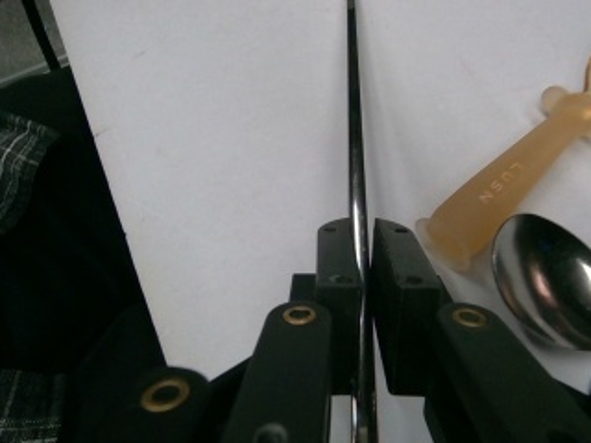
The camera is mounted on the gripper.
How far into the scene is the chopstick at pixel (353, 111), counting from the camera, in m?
0.157m
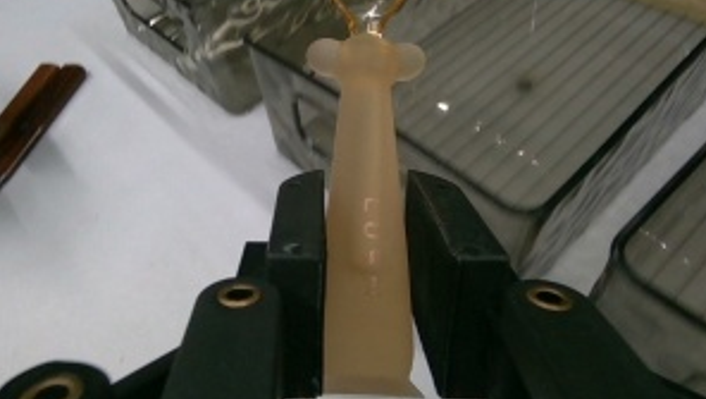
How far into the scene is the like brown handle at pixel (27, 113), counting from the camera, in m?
0.314m
